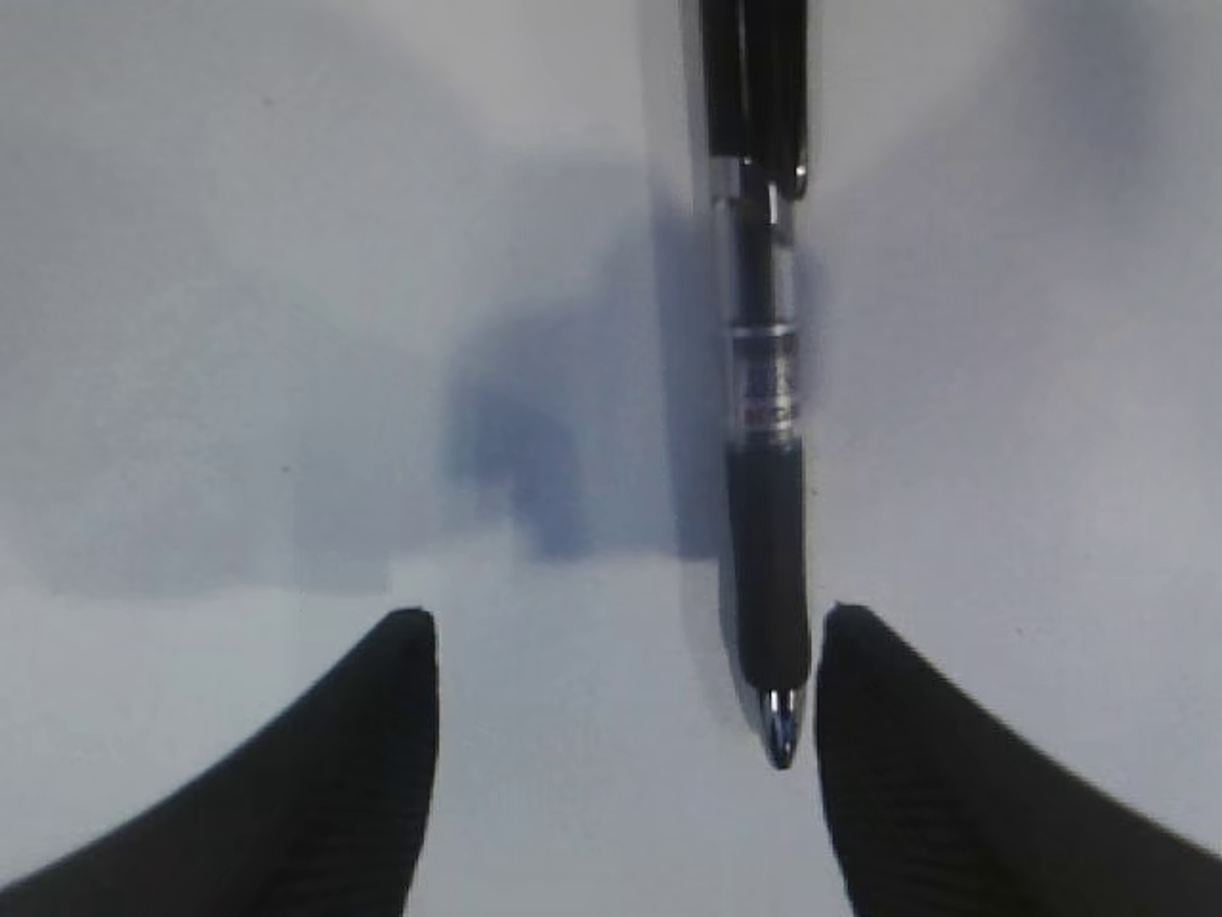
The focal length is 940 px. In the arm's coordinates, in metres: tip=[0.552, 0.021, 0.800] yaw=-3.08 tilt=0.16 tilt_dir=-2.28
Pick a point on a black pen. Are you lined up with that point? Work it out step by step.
Black pen: pixel (753, 37)
Spot straight below the gripper: (607, 590)
Gap right in the image ≈ 0.018 m
Gap up in the image ≈ 0.080 m
Image right, in the arm's axes = (cos(yaw), sin(yaw)) = (cos(-3.08), sin(-3.08)) = (-0.998, -0.062)
Image up, in the arm's axes = (-sin(yaw), cos(yaw)) = (0.062, -0.998)
Move = gap right · image right + gap up · image up = 0.018 · (-0.998, -0.062) + 0.080 · (0.062, -0.998) = (-0.013, -0.081) m
Target = tip + move = (0.552, 0.021) + (-0.013, -0.081) = (0.539, -0.060) m
Length of the move = √((-0.013)² + (-0.081)²) = 0.082 m
Lined up (within 0.02 m)? 0.082 ≥ 0.02, so no
